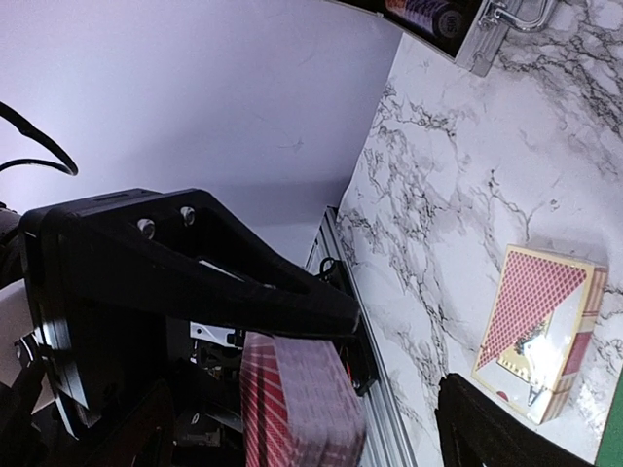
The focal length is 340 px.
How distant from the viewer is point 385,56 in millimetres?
438

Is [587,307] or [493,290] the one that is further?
[493,290]

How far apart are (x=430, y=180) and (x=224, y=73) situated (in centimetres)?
31.0

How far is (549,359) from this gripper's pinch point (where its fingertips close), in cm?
13.6

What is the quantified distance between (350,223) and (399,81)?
20.8cm

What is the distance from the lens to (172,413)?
3.57 inches

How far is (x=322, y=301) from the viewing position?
88 millimetres

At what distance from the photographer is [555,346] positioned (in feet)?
0.438

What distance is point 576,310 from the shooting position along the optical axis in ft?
0.413

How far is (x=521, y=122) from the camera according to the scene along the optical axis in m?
0.195

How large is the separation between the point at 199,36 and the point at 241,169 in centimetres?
21.8

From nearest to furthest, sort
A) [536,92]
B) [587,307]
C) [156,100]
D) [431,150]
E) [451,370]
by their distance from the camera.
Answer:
[587,307], [536,92], [451,370], [431,150], [156,100]

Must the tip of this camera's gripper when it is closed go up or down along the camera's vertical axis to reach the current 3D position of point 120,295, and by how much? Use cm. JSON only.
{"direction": "up", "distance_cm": 3.6}

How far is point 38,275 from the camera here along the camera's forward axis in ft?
0.256

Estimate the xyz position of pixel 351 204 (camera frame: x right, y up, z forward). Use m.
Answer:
(0.070, 0.038, 0.481)

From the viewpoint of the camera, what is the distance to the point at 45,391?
8.7cm

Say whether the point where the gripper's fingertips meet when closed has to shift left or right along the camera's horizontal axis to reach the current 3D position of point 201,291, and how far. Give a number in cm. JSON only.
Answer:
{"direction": "left", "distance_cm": 2.5}

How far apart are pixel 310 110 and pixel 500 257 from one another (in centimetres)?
35.8

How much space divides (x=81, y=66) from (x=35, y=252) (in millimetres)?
440

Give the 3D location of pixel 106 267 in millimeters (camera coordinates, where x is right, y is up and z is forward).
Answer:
(-48, -9, 72)

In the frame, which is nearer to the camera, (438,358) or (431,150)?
(438,358)

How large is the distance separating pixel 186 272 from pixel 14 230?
116 millimetres

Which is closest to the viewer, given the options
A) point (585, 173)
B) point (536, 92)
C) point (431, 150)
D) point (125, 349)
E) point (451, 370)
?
point (125, 349)

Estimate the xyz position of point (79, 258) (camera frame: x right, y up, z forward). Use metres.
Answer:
(-0.056, -0.007, 0.072)

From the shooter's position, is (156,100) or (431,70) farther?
(156,100)

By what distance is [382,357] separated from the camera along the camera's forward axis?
1.124 feet

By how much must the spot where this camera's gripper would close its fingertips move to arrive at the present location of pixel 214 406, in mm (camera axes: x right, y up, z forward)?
(-39, -22, 32)
